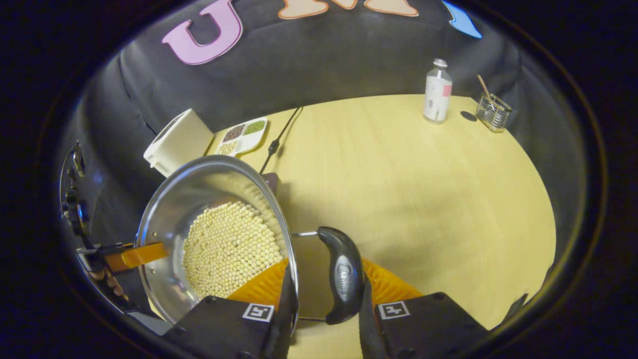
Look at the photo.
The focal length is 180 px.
The camera is separated from the pot near (x=211, y=233) by 203 millimeters.
As far as I can tell, the surface at (x=252, y=268) is 165 millimeters from the camera.
The z-distance from the camera to the surface at (x=408, y=191) is 261 millimeters.
The depth at the yellow table near (x=408, y=178) is 276 millimeters.
